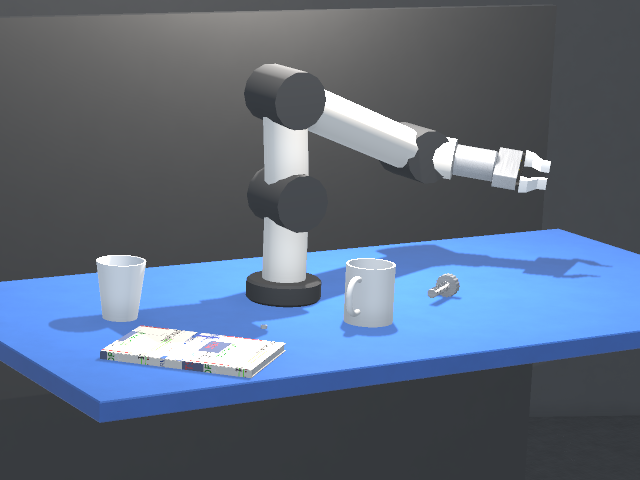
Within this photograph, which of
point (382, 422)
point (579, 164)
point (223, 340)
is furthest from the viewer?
point (579, 164)

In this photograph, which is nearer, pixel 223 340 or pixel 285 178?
pixel 223 340

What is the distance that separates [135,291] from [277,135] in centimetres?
34.3

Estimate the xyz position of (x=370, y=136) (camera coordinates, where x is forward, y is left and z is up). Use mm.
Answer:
(3443, -85, 173)

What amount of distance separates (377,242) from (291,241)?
578mm

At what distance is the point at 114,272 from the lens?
123.89 inches

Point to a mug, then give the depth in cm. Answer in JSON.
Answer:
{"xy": [369, 292], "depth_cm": 319.6}

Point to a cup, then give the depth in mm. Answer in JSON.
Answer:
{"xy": [120, 286], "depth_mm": 3154}

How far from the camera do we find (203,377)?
289.6cm

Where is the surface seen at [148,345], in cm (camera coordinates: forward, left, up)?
(300.2, 25.1, -15.4)

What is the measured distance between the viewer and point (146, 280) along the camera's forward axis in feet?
11.30

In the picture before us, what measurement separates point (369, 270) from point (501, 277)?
46.0 cm

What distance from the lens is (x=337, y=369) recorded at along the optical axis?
9.731ft

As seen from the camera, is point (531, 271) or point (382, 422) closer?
point (531, 271)

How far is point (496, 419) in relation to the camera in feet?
13.49

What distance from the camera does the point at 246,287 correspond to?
3.35 meters

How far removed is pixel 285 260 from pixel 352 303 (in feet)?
0.53

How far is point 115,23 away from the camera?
348.0 cm

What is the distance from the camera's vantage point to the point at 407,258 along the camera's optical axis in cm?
369.4
